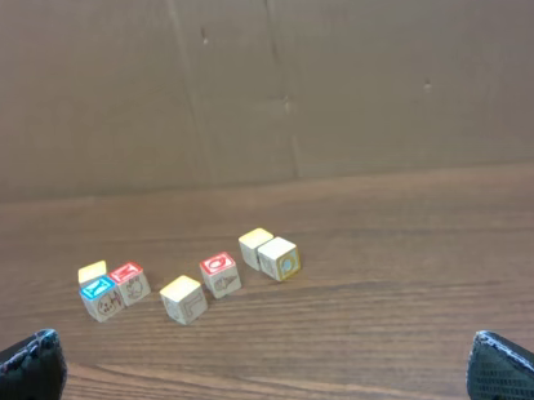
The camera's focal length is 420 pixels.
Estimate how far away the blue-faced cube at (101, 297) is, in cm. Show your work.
Actual size ~ 4.2 cm
Edges: (91, 281), (113, 315)
Size in pixels = sqrt((113 - 91)**2 + (315 - 281)**2) = 40 px
Depth = focal length * actual size / size in pixels = 420 * 4.2 / 40 = 44.1 cm
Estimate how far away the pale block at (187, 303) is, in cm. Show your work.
Actual size ~ 4.0 cm
Edges: (171, 282), (197, 316)
Size in pixels = sqrt((197 - 171)**2 + (316 - 282)**2) = 43 px
Depth = focal length * actual size / size in pixels = 420 * 4.0 / 43 = 39.1 cm
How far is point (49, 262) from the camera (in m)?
0.568
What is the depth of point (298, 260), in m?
0.428
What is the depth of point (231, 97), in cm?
62.0
